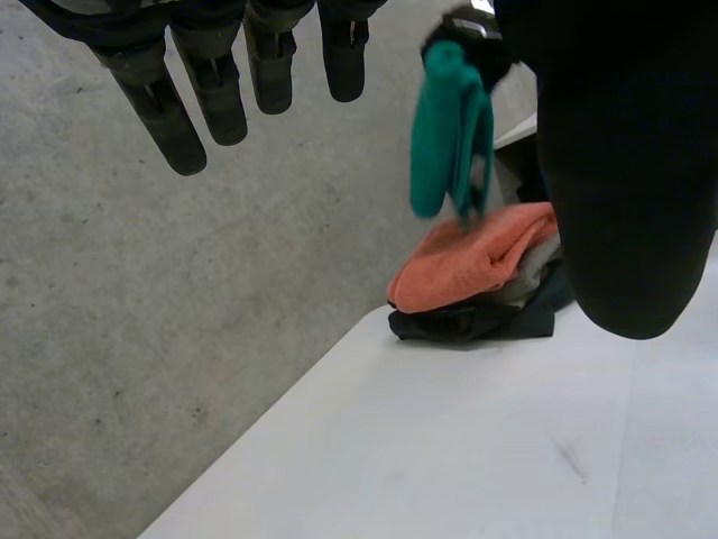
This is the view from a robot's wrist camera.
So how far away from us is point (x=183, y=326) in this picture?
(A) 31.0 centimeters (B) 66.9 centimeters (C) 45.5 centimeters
B
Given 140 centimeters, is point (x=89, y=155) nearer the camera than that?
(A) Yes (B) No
A
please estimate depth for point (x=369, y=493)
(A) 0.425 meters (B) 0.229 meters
A
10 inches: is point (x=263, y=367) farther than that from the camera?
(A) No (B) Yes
B
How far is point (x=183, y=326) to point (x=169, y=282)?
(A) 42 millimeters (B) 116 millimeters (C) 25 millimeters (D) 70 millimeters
D
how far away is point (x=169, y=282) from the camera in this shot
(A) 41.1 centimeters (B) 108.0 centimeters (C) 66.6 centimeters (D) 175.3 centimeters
C
